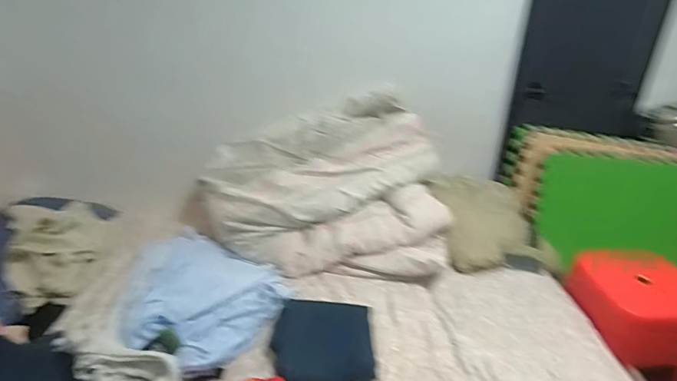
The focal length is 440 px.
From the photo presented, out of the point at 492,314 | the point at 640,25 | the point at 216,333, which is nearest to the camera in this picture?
the point at 216,333

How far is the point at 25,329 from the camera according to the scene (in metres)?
1.199

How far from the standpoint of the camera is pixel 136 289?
3.974ft

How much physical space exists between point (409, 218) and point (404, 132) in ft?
1.053

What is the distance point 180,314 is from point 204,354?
0.118 m

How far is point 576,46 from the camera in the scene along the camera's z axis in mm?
1601

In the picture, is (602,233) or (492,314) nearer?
(492,314)

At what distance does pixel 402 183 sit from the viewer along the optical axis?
1484 mm

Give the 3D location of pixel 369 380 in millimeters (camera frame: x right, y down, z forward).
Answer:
(77, 469, 1079)

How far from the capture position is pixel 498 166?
70.24 inches

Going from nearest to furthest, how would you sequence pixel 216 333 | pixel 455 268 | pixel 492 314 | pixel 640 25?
pixel 216 333, pixel 492 314, pixel 455 268, pixel 640 25

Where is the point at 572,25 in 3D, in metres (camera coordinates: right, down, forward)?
(0.843, -0.592, 1.568)

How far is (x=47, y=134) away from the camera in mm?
1361

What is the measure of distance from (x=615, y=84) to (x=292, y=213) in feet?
4.319

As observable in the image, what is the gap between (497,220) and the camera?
144.9 centimetres

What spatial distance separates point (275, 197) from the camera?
1.362 metres

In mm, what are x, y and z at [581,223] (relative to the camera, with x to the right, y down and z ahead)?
(930, 128, 1672)

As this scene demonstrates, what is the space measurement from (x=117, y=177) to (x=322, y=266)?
2.632 feet

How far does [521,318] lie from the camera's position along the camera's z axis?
1240mm

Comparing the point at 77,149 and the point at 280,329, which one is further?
the point at 77,149

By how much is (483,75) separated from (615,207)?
27.48 inches

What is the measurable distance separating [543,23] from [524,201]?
2.124 feet

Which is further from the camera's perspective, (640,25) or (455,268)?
(640,25)
